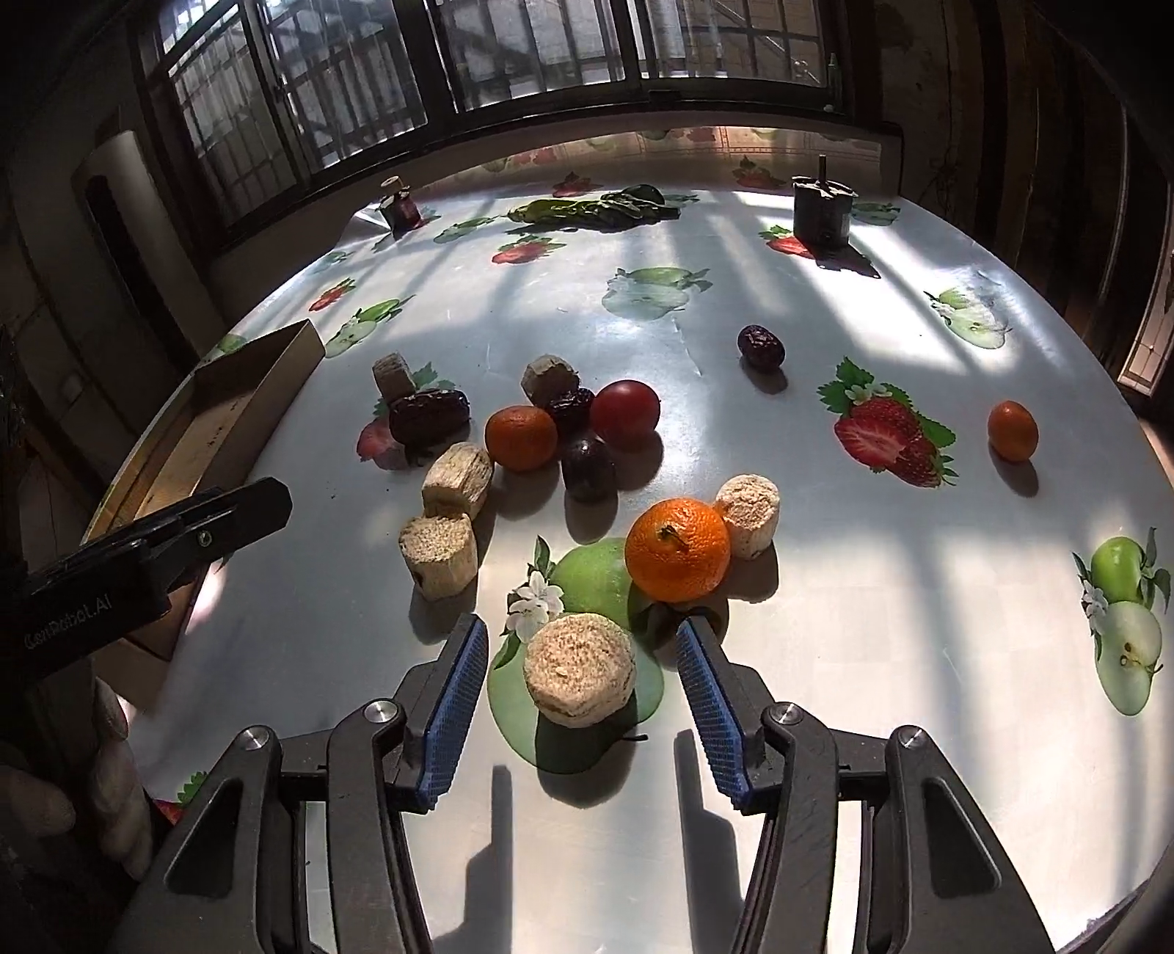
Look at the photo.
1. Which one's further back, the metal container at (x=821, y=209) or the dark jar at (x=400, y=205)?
the dark jar
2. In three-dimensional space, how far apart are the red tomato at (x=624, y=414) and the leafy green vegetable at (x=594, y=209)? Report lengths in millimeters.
about 343 mm
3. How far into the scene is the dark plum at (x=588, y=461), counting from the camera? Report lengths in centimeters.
about 17.6 cm
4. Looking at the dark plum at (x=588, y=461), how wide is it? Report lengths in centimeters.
about 2.1 cm
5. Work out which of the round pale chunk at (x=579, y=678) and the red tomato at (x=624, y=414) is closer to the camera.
the round pale chunk
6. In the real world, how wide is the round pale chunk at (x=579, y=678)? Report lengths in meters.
about 0.031 m
